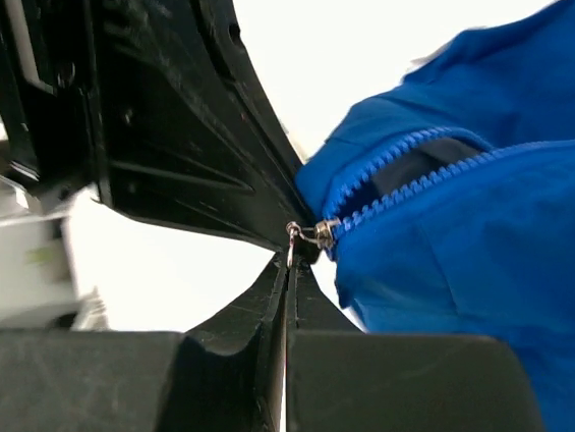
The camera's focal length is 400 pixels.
Estimate the camera's range to the point at (236, 222). (Unit: inches) Roughly is fine. Tell me briefly.
Answer:
It's about 6 in away.
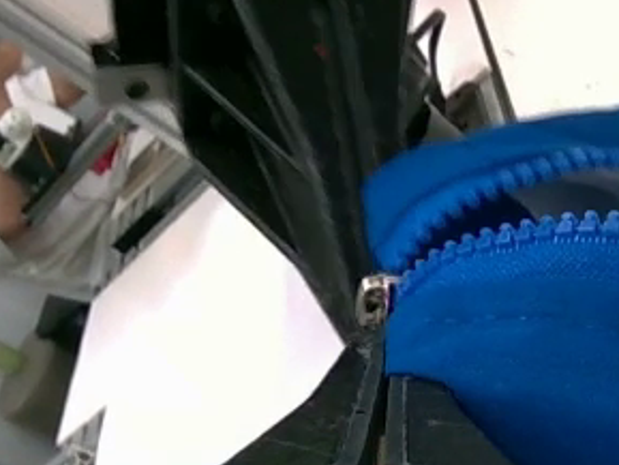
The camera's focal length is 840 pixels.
Estimate the camera's range to the point at (180, 425). (Unit: inches) Roughly is fine. Tell me briefly.
Answer:
It's about 28 in away.
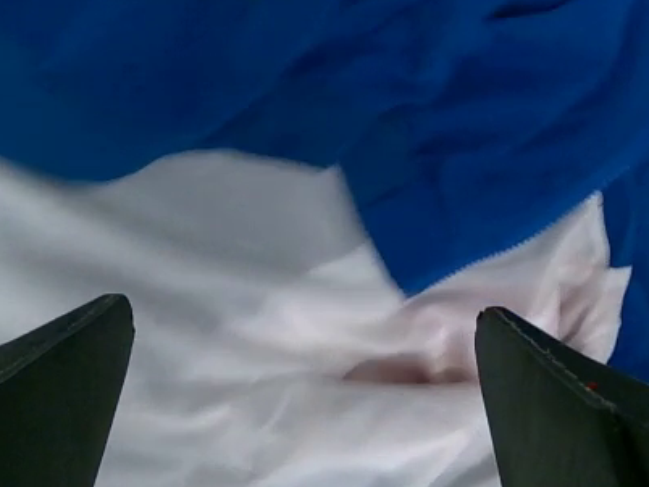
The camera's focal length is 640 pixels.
Estimate the camera's range to the point at (370, 215). (Unit: inches) Roughly is fine. Tell me briefly.
Answer:
It's about 13 in away.
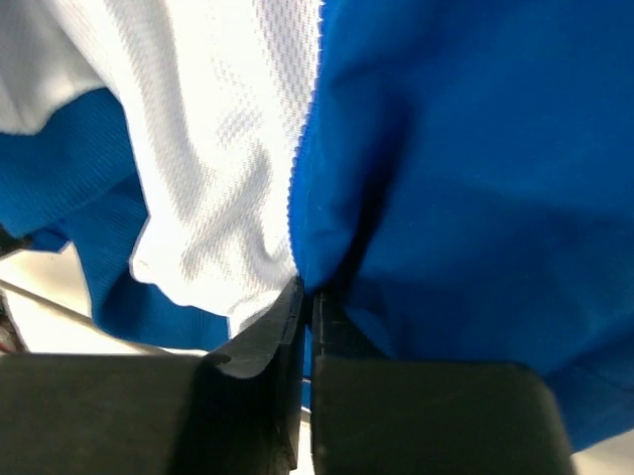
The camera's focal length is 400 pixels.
Estimate the camera's range to the point at (534, 271). (Unit: inches) Roughly is fine. Tell me briefly.
Answer:
It's about 4 in away.
